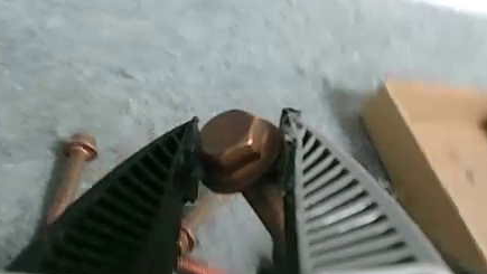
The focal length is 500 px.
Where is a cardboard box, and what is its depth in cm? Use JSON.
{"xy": [480, 175], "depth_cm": 43.4}
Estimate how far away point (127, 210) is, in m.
0.101
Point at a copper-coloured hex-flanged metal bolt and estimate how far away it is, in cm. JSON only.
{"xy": [242, 145], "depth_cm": 11.9}
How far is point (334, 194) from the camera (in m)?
0.098
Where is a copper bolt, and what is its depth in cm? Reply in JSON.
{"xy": [81, 147], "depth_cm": 28.8}
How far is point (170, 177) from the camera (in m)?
0.111
